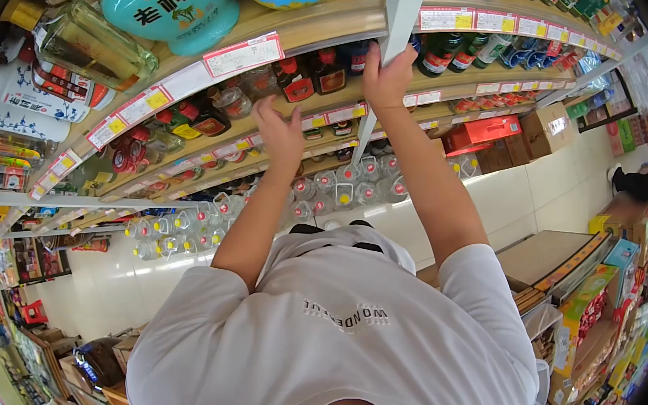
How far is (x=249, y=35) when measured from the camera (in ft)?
0.745

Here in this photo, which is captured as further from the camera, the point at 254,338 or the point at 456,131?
the point at 456,131

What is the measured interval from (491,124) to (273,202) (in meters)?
1.026

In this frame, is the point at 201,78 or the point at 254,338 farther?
the point at 201,78

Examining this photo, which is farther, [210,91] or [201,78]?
[210,91]

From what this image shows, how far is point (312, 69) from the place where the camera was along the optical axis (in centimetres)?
45.5

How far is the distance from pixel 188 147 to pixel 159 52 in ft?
1.086

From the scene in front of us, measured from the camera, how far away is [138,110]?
25.3 centimetres

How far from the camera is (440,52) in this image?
0.408 metres

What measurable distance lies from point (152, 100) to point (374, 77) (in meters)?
0.319

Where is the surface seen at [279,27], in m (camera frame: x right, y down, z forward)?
(-0.047, -0.196, 0.225)

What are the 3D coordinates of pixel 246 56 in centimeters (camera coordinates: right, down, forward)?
(-8.8, -17.0, 24.3)

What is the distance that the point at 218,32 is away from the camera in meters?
0.214

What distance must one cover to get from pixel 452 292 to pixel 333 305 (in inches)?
6.24

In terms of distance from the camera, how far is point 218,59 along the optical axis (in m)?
0.236

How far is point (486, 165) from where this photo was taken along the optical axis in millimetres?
1385

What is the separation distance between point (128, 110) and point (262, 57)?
0.204 meters

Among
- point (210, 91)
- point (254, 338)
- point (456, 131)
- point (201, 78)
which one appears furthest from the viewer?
point (456, 131)

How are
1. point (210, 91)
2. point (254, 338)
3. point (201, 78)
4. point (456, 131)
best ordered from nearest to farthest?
point (254, 338) < point (201, 78) < point (210, 91) < point (456, 131)

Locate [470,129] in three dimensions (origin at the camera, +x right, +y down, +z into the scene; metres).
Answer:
(0.625, -0.304, 0.890)

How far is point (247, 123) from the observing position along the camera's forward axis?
538 millimetres

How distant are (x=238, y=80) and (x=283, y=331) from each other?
1.714 feet

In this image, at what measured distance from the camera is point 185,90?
25.6 cm
